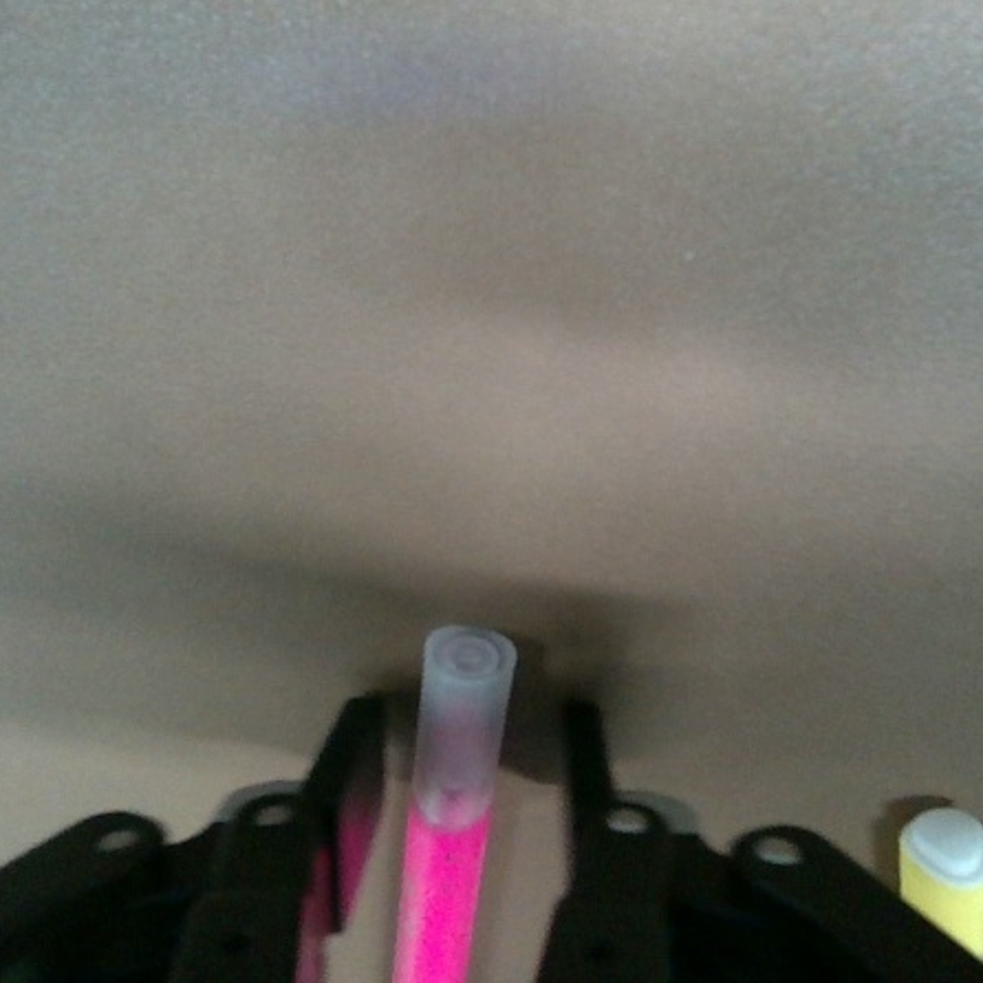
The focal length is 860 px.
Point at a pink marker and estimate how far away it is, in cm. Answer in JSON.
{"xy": [466, 675], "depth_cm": 14.2}
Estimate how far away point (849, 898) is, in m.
0.10
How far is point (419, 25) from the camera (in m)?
0.11
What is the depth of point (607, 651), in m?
0.15
